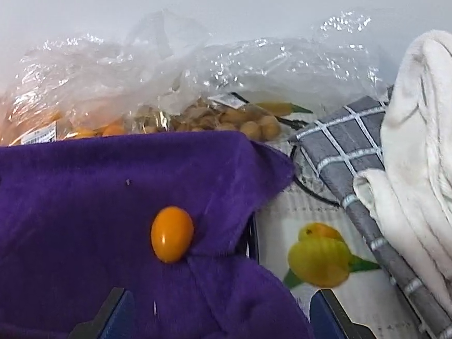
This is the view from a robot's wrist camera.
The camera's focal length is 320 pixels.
If one sentence says the grey checked cloth near 340,144 is not left of centre and another says the grey checked cloth near 340,144 is not right of centre, which sentence is wrong, the first or the second? -> The second.
If the image were cropped to keep only x >= width / 2, would the part of the grey checked cloth near 340,144 be cut out? -> No.
If I pad the canvas so the purple towel near 66,212 ends up centred, which side needs no padding, left or right? -> Right.
